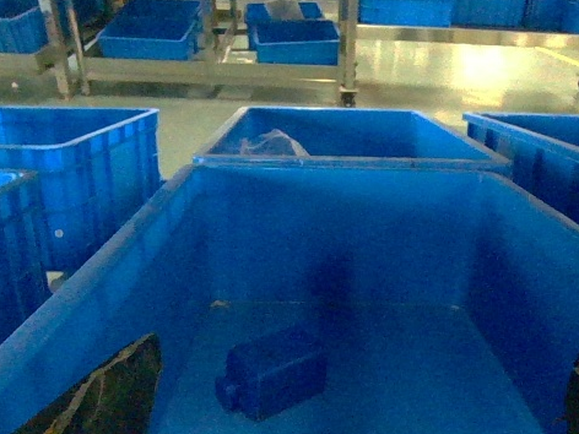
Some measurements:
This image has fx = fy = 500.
What is the depth value of the surface at (421, 428)?
approximately 0.371 metres
What depth does the camera see the surface at (362, 413) at?
approximately 0.388 metres
What distance separates the surface at (214, 298) from the surface at (290, 364)?
approximately 0.195 metres
how much further back is the surface at (214, 298) compared to the surface at (290, 364)
approximately 0.174 metres
Tell me the distance from the viewpoint to the surface at (207, 259).
approximately 0.534 metres
Find the depth of the surface at (168, 402).
approximately 0.399 metres
What's the z-distance of the surface at (459, 237) from the camera?
approximately 0.515 metres
